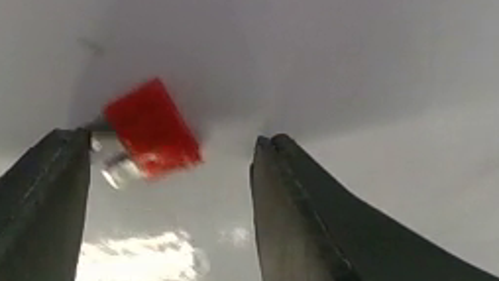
<question>will need to grip the red fuse, how wide is it
Answer in m. Answer in a sentence.</question>
<answer>In reality, the red fuse is 0.017 m wide.</answer>
<question>The red fuse — depth, in m? Answer in a sentence.</question>
<answer>The photo places the red fuse at a depth of 0.150 m.</answer>
